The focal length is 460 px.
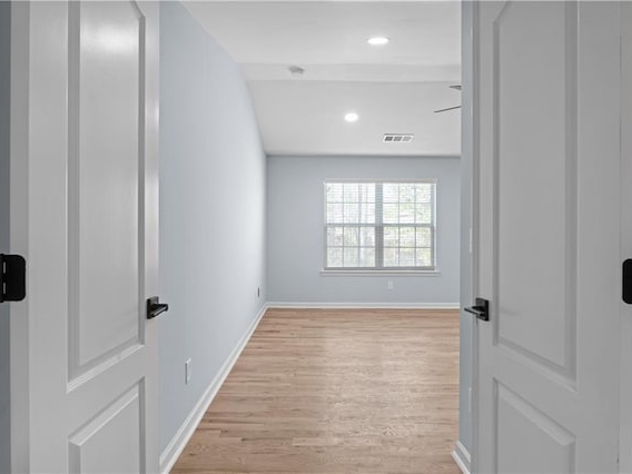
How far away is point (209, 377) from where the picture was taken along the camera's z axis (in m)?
3.29

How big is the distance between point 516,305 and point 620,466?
1.57 ft

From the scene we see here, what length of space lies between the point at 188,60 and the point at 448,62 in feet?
8.48

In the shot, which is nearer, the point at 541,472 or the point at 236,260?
the point at 541,472

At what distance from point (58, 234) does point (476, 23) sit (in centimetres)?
144

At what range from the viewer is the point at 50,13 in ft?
3.15

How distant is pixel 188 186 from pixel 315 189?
455 centimetres

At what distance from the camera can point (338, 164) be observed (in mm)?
7276

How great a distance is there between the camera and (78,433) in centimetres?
108

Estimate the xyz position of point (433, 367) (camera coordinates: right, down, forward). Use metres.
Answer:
(1.05, 1.16, 4.07)

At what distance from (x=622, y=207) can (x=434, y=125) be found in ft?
18.3

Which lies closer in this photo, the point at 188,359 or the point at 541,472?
the point at 541,472

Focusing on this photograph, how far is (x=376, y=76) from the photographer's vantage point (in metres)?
4.83

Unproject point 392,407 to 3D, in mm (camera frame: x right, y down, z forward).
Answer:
(522, 1169, 3130)

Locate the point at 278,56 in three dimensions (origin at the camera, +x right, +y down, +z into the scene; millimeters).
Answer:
(-337, -1637, 4141)

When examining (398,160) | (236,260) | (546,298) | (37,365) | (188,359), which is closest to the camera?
(37,365)

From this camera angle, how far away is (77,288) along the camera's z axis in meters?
1.07

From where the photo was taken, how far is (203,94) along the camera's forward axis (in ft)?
10.3

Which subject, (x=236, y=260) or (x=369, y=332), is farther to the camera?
(x=369, y=332)

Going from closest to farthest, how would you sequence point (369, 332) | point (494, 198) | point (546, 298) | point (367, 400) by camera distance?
point (546, 298)
point (494, 198)
point (367, 400)
point (369, 332)

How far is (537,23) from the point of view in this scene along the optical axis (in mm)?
1175

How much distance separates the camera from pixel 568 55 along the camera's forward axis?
3.46ft

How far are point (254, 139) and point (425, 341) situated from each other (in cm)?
320
